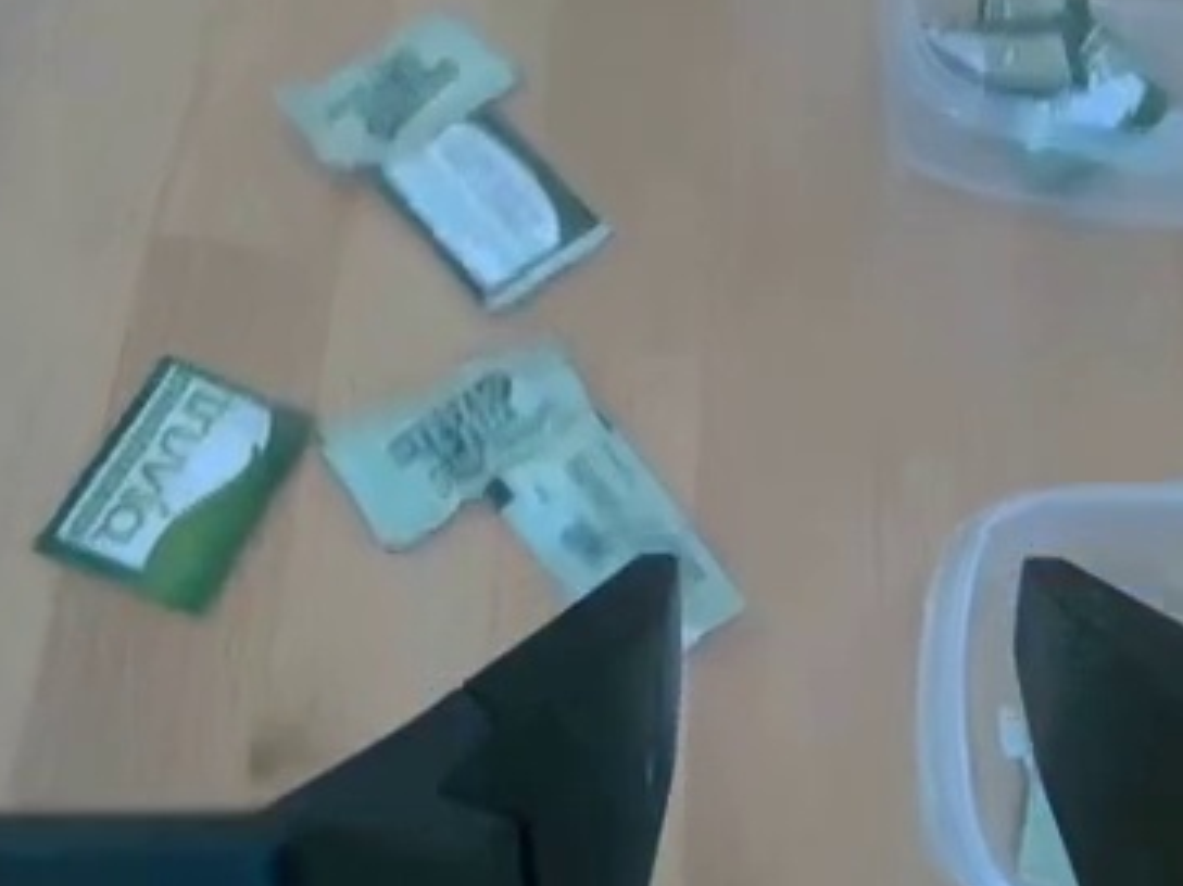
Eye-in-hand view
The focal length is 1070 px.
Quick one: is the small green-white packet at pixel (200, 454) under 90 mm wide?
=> Yes
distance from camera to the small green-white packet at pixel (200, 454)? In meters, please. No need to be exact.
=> 0.25 m
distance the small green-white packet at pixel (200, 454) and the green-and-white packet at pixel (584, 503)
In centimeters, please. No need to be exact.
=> 9 cm
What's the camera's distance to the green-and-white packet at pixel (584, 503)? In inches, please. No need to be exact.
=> 10 in
